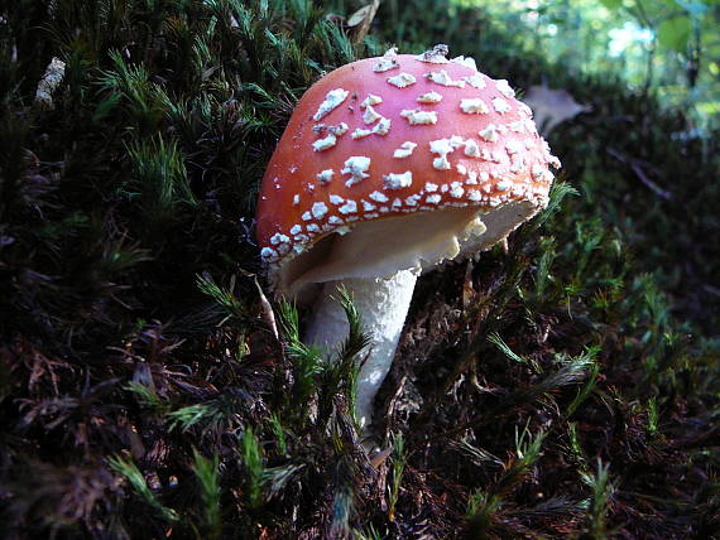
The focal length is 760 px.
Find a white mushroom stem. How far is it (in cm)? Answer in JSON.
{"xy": [375, 322], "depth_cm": 25.9}
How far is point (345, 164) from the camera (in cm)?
21.2
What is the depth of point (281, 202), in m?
0.221
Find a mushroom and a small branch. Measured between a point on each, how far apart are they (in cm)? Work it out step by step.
Mushroom: pixel (393, 189), depth ≈ 20.7 cm
Small branch: pixel (641, 174), depth ≈ 43.2 cm
Difference across the image ≈ 15.4 cm
Depth difference = 43.2 - 20.7 = 22.5 cm
Total distance = sqrt(difference across the image^2 + depth difference^2) = sqrt(15.4^2 + 22.5^2) = 27.3 cm
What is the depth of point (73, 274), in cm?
20.3
